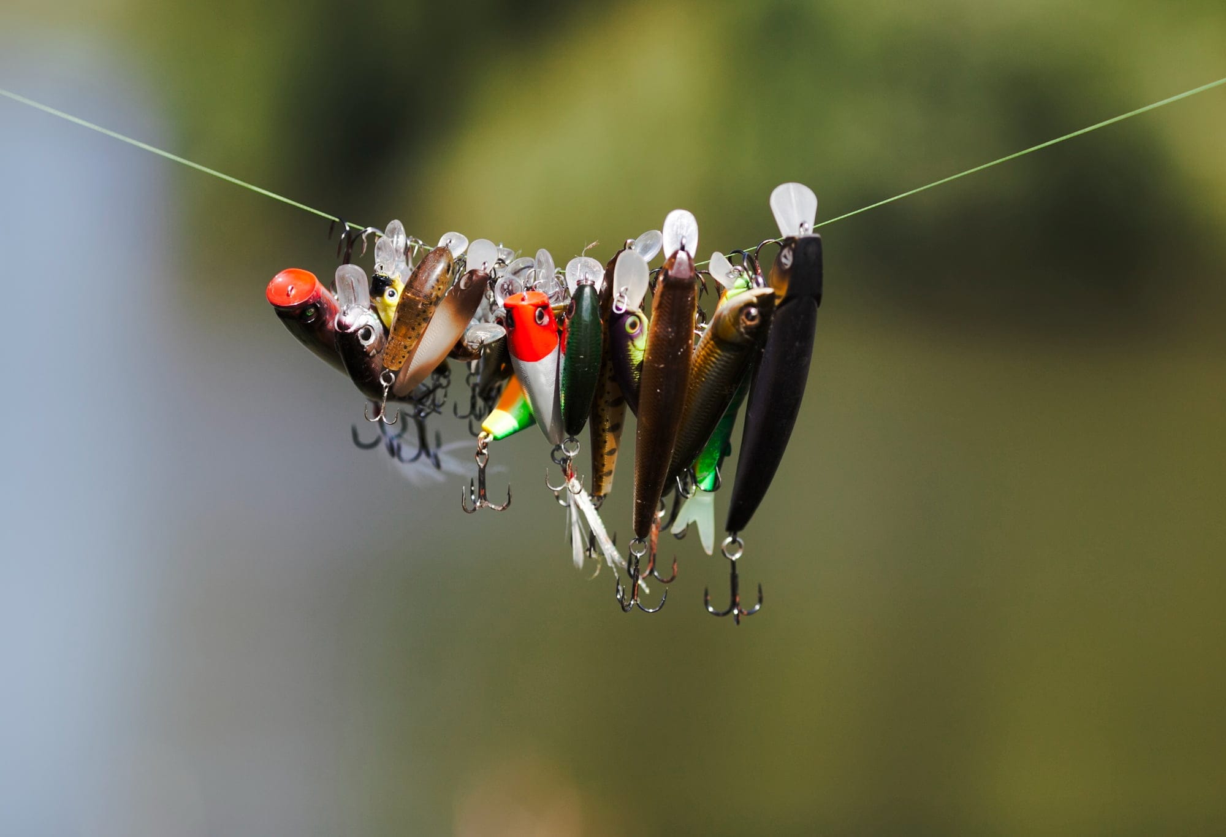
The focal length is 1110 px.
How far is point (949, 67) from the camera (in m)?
0.469
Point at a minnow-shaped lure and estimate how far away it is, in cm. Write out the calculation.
Location: (666, 368)
Edges: (643, 538), (684, 210)
Size in the image = sqrt((684 - 643)^2 + (538 - 210)^2) = 331 px
Actual size: about 10.3 cm
Distance from the camera = focal length * actual size / size in the image = 1110 * 10.3 / 331 = 34.5 cm
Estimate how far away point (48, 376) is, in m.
0.489
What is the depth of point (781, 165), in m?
0.484
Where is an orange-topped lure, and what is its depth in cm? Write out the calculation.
Location: (536, 357)
Edges: (523, 292), (553, 443)
Size in the image = sqrt((553 - 523)^2 + (443 - 292)^2) = 154 px
Actual size: about 5.3 cm
Distance from the camera = focal length * actual size / size in the image = 1110 * 5.3 / 154 = 38.2 cm
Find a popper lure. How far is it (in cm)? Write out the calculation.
Location: (306, 312)
Edges: (282, 270), (342, 371)
Size in the image = sqrt((342 - 282)^2 + (371 - 270)^2) = 117 px
Actual size: about 4.1 cm
Distance from the camera = focal length * actual size / size in the image = 1110 * 4.1 / 117 = 38.9 cm
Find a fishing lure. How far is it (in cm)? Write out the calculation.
Location: (777, 371)
Edges: (733, 617), (807, 187)
Size in the image = sqrt((807 - 733)^2 + (617 - 187)^2) = 436 px
Actual size: about 12.9 cm
Distance from the camera = focal length * actual size / size in the image = 1110 * 12.9 / 436 = 32.8 cm
